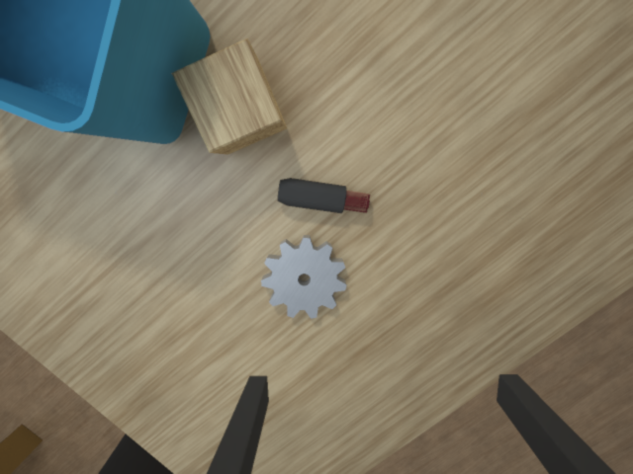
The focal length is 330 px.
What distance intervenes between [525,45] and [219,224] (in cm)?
21.5

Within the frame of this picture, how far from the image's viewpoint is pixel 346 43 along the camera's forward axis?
191mm

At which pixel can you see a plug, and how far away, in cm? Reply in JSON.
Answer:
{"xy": [320, 197], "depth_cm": 19.8}

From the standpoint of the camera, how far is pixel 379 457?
0.844 feet

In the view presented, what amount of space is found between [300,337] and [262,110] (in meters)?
0.153

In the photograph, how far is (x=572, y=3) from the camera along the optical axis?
0.189 m

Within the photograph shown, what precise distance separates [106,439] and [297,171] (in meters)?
1.299

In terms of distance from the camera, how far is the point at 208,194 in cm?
20.9

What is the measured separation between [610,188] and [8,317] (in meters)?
0.413

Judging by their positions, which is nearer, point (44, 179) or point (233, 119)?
point (233, 119)

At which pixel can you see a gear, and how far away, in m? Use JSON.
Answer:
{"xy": [304, 289], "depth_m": 0.215}

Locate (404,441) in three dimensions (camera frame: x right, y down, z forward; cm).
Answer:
(6.8, 15.9, 25.4)

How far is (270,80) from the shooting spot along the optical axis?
0.195 meters

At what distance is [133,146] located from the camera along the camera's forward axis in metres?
0.202

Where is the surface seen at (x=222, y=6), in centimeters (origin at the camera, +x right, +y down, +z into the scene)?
(-5.4, -13.1, 18.6)

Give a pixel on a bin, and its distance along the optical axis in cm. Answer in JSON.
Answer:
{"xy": [124, 67], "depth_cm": 12.6}

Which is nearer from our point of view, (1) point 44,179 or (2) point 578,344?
(1) point 44,179

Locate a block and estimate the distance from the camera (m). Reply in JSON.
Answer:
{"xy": [229, 99], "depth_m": 0.159}

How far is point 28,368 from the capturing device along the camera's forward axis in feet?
3.293

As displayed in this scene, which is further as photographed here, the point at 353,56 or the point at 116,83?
the point at 353,56

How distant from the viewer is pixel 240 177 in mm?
207
